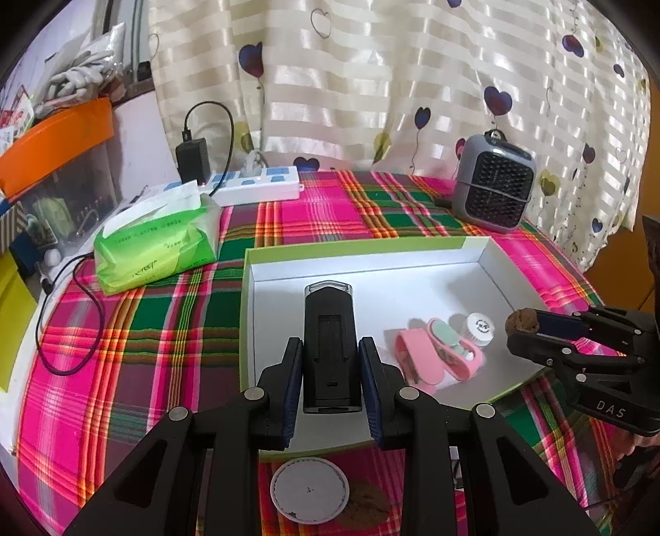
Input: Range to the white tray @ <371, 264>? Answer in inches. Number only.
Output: 8.8
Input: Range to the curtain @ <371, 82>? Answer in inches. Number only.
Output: 12.6
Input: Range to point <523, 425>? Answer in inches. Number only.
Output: 4.8
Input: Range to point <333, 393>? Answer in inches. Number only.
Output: 4.0
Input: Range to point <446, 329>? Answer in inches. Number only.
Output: 6.3
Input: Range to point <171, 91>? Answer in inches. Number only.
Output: 10.2
